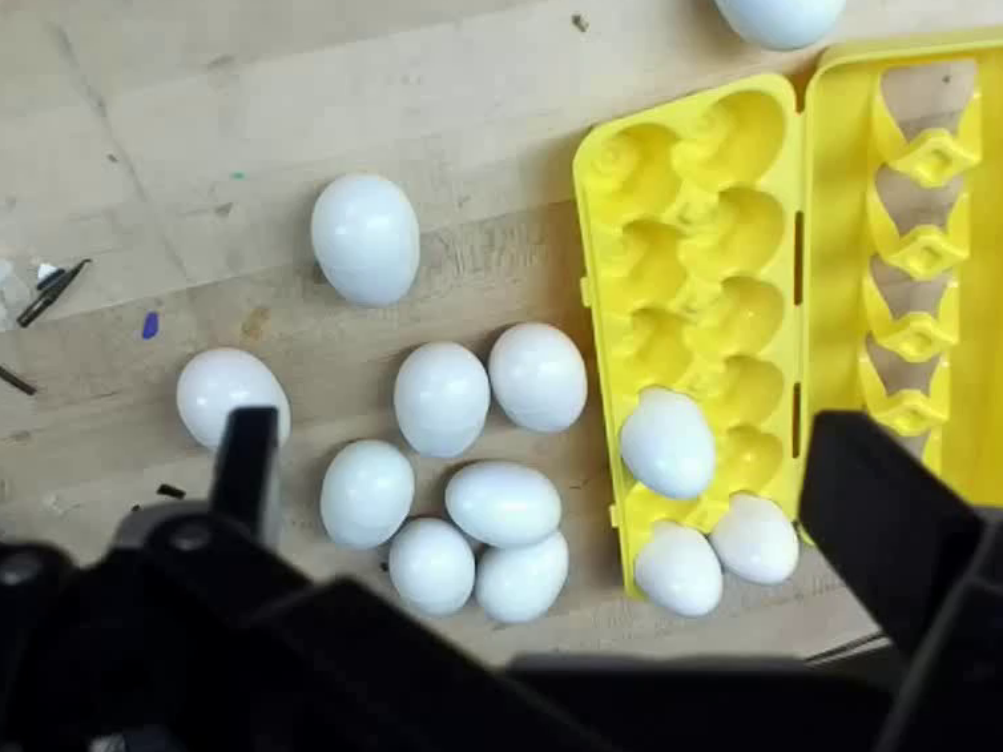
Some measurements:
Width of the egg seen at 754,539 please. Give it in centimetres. about 4.6 cm
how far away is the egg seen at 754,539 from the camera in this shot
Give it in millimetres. about 529 mm
